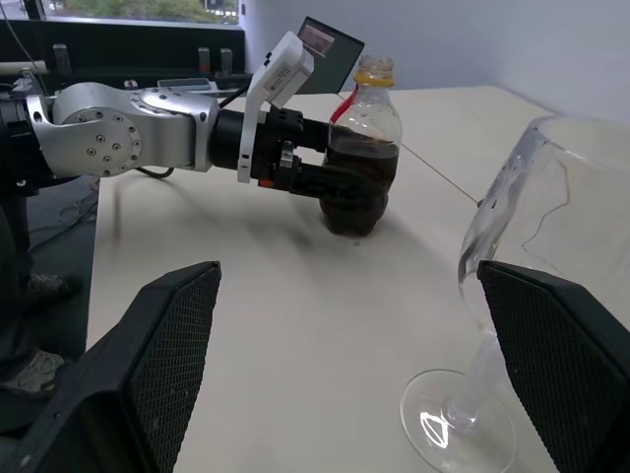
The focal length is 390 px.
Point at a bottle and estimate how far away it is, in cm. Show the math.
Location: (366, 128)
Edges: (349, 234), (376, 56)
Size in pixels = sqrt((376 - 349)^2 + (234 - 56)^2) = 180 px
Actual size ≈ 15.8 cm
Depth = focal length * actual size / size in pixels = 390 * 15.8 / 180 = 34.2 cm
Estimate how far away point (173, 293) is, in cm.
7.5
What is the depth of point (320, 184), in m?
0.333
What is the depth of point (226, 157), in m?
0.326
